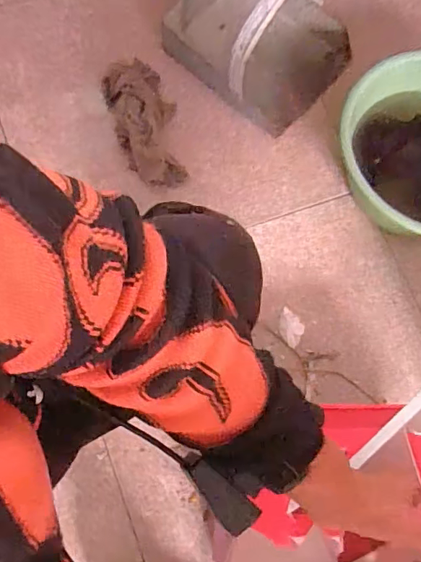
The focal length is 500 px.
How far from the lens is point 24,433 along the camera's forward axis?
25.4cm

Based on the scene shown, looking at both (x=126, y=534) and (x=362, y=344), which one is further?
(x=362, y=344)

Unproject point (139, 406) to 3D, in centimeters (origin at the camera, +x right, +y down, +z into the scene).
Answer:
(-4.7, 8.5, 32.6)

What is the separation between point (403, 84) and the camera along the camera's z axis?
0.934 meters

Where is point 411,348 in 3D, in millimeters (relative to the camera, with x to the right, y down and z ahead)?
(350, 120, 851)

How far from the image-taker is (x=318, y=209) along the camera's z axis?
0.925 meters

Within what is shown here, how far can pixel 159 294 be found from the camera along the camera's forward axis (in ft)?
0.960

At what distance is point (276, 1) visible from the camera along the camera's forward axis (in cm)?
80.1

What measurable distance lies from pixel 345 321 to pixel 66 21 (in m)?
0.774

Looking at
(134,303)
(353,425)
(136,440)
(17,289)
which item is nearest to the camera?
(17,289)

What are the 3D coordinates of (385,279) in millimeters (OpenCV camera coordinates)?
(315, 2, 895)

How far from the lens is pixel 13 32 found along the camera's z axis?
104.2 centimetres

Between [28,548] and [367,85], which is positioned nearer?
[28,548]

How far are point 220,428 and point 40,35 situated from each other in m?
0.961

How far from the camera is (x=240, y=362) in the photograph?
321 millimetres

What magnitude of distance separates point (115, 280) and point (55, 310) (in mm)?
39

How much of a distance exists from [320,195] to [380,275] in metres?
0.183

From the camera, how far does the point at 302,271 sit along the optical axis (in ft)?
2.919

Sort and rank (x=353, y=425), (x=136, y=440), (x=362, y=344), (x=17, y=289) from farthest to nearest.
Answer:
(x=362, y=344)
(x=136, y=440)
(x=353, y=425)
(x=17, y=289)

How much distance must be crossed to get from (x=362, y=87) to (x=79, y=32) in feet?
1.777

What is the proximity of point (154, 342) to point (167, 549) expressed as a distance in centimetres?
57.8

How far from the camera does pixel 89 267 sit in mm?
251

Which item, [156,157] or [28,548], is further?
[156,157]
